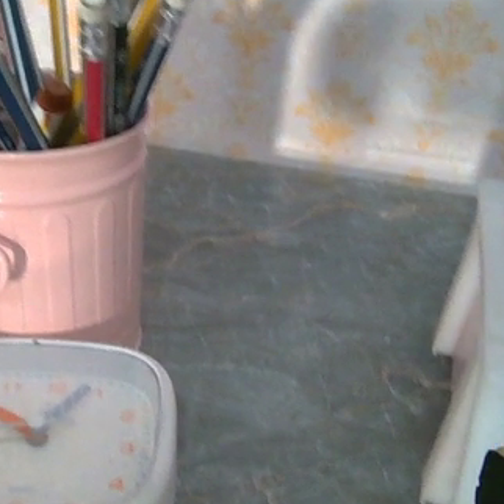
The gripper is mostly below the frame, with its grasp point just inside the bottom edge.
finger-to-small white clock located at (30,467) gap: 0.111 metres
